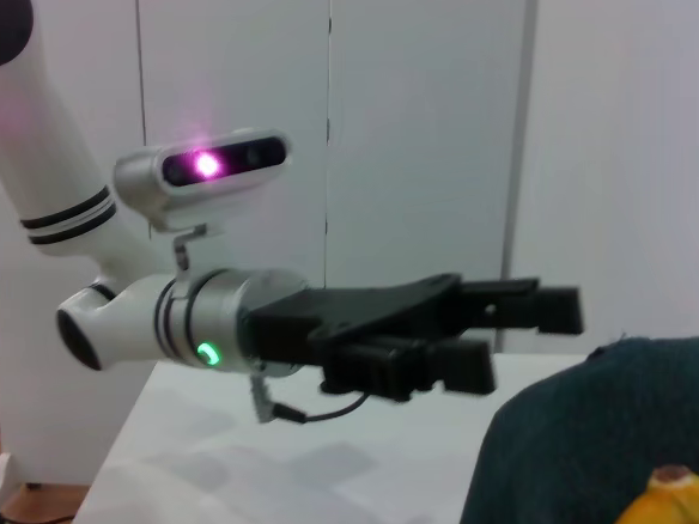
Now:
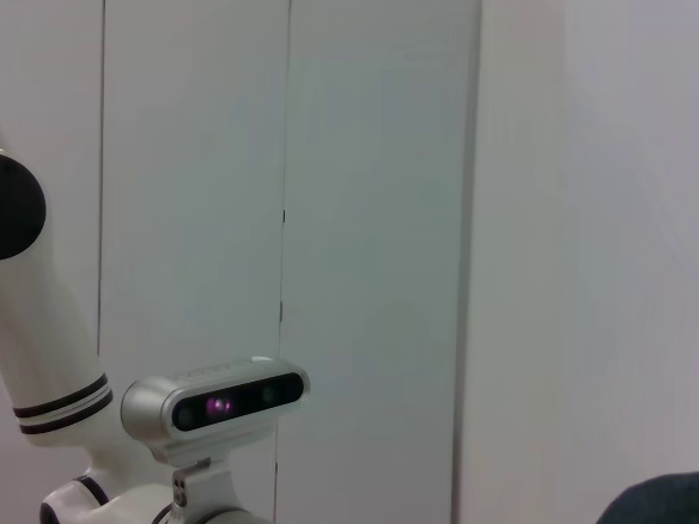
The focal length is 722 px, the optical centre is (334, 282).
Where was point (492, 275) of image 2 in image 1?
[554, 84]
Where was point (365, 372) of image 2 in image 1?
[415, 191]
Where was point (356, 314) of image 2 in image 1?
[406, 130]
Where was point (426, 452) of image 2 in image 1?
[475, 270]
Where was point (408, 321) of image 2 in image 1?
[461, 136]
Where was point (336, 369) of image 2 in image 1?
[385, 187]
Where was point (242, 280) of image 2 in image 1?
[287, 95]
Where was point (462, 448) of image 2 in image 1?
[512, 265]
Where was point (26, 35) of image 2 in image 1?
out of view
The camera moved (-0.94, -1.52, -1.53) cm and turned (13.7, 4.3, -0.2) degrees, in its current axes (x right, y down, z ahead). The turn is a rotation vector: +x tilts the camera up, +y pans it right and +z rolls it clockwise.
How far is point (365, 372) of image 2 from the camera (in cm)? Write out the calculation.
Match in image 1: (415, 191)
Lens distortion: small
Corrected for the turn = (415, 191) rotated by (-13.7, -4.3, 0.2) degrees = (360, 365)
Shift in y = 365 - 372 = -7 px, too small to triangulate
Estimated depth ≈ 134.3 cm
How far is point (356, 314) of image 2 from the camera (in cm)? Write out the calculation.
Match in image 1: (406, 130)
Lens distortion: small
Corrected for the turn = (406, 130) rotated by (-13.7, -4.3, 0.2) degrees = (351, 305)
Shift in y = 305 - 314 = -9 px, too small to triangulate
Estimated depth ≈ 133.7 cm
